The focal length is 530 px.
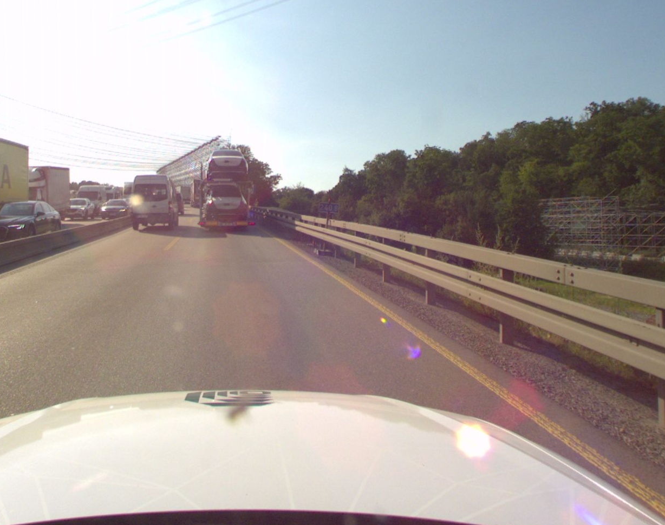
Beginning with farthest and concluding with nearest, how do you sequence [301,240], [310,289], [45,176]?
[45,176] > [301,240] > [310,289]

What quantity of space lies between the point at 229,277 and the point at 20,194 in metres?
16.7

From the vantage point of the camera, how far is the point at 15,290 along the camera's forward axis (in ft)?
25.9

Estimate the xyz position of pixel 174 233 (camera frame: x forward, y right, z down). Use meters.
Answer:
(21.92, -6.89, -1.16)

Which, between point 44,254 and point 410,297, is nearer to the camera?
point 410,297

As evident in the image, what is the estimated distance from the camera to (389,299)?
26.4 ft

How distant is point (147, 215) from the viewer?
22.7 m

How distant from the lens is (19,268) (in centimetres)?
1036

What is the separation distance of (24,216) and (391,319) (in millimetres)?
13438

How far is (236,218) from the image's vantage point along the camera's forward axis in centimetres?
2449

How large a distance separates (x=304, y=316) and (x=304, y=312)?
0.14m

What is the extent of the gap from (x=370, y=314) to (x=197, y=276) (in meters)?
4.05

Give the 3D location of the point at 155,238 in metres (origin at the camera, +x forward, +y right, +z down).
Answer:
(18.89, -6.70, -0.80)

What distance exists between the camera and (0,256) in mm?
10628

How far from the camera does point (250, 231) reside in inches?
931

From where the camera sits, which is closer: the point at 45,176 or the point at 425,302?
the point at 425,302

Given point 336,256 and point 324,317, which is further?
point 336,256

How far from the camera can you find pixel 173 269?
10559 millimetres

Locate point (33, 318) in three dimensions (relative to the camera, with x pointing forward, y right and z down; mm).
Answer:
(6179, -3789, 742)

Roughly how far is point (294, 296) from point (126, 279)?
3422mm

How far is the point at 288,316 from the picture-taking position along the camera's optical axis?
6819mm

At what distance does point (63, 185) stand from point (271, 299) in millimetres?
26300

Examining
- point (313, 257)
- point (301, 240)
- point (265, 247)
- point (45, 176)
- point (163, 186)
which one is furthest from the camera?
point (45, 176)
